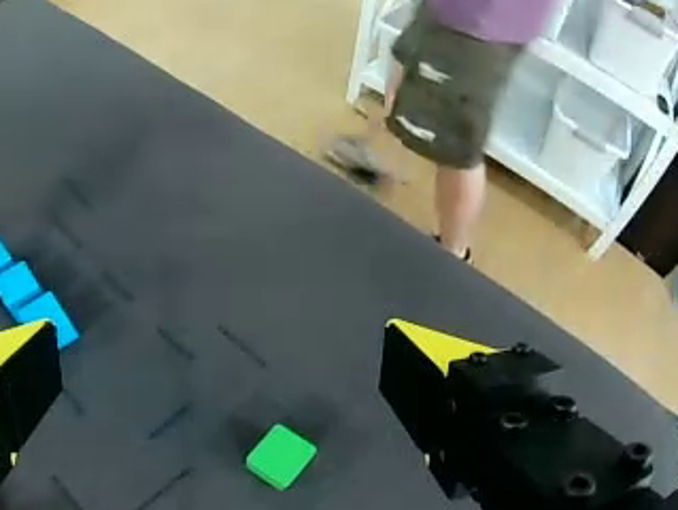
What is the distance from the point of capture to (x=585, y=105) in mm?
1303

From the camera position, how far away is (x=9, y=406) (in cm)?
7.2

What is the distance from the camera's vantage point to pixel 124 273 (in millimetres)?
324

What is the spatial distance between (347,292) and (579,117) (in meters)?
1.260

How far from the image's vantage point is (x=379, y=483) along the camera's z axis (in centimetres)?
27.3

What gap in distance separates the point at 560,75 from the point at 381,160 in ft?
2.677

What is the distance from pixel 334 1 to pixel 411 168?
1.303m

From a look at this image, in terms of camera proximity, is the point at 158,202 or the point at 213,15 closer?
the point at 158,202

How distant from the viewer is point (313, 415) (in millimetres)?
292

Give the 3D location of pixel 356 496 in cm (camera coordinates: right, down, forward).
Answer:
(1.9, 15.9, 26.5)

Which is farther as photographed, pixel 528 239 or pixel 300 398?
pixel 528 239

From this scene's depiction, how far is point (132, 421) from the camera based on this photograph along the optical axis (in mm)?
262

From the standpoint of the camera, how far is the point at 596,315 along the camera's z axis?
1265 mm

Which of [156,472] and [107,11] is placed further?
[107,11]

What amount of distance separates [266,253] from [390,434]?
0.564ft

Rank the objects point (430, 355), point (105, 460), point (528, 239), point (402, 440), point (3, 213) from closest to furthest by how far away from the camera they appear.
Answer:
point (430, 355)
point (105, 460)
point (402, 440)
point (3, 213)
point (528, 239)

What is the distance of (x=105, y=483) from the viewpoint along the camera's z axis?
0.766ft

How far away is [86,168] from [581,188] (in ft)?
4.724

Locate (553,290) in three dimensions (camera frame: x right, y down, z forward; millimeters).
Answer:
(678, 135, 1300)

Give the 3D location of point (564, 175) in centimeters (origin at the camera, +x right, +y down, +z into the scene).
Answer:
(76.1, -22.2, 134.8)

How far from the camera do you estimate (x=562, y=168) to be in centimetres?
133.9

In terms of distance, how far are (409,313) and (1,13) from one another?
0.779 metres

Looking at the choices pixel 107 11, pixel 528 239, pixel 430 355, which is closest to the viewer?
pixel 430 355
